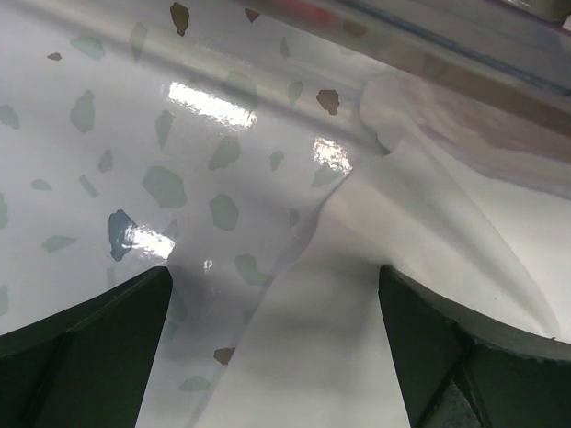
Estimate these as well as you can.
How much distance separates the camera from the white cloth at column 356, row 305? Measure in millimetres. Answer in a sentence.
The z-distance from the camera to the white cloth at column 356, row 305 is 157 millimetres.
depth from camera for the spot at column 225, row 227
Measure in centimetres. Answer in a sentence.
From the viewpoint of this photo, the spot at column 225, row 227 is 15.3 centimetres away.
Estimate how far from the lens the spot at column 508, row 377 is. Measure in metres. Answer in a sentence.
The camera is separated from the spot at column 508, row 377 by 0.061 metres.
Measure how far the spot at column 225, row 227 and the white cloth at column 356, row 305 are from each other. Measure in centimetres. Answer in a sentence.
Measured in 3D, the distance from the spot at column 225, row 227 to the white cloth at column 356, row 305 is 6.7 centimetres.
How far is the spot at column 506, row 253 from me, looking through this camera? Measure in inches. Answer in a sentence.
In this image, the depth of the spot at column 506, row 253 is roughly 6.1 inches.
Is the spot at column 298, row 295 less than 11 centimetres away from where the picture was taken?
No
